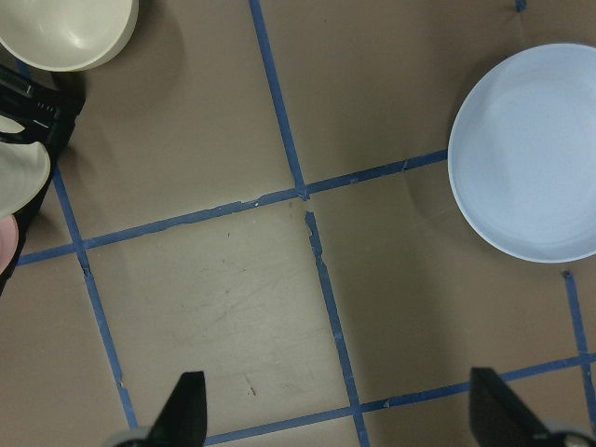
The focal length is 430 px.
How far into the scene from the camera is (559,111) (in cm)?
41.3

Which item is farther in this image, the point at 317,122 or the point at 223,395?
the point at 223,395

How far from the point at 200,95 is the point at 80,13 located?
142 millimetres

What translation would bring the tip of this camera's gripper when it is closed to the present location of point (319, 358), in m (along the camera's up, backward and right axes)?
(-0.087, -0.302, 0.007)

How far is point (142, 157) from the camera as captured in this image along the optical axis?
0.446 metres

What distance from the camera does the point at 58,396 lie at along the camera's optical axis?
48.2 centimetres

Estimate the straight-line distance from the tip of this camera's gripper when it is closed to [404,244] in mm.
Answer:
300

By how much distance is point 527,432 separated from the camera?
0.360 ft

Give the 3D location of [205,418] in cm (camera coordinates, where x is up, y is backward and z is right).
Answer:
(-6.7, -14.7, -3.3)

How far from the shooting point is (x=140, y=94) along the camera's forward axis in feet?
1.437

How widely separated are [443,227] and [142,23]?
36.6 cm

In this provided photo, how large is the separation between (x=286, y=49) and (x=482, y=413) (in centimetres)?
37.8

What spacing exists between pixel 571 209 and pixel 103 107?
481 millimetres

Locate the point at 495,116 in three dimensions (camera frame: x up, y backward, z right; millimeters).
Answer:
(102, -416, 187)

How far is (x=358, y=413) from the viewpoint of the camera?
468 mm

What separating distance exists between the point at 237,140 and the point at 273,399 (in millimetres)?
282

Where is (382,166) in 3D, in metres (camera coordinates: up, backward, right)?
(0.057, -0.434, 0.081)

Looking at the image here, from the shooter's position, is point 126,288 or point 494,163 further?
point 126,288

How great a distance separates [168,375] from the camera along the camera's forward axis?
0.473 meters

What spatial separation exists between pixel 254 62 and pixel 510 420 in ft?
1.288

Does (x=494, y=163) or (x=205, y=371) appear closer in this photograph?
(x=494, y=163)

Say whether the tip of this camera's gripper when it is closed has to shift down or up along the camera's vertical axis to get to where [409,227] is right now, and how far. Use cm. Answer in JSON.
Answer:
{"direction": "up", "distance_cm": 5.4}

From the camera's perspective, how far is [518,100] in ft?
1.354

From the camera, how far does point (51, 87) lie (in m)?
0.444

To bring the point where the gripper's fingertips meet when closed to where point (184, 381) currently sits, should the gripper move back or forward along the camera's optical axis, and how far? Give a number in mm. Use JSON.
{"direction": "back", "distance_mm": 22}
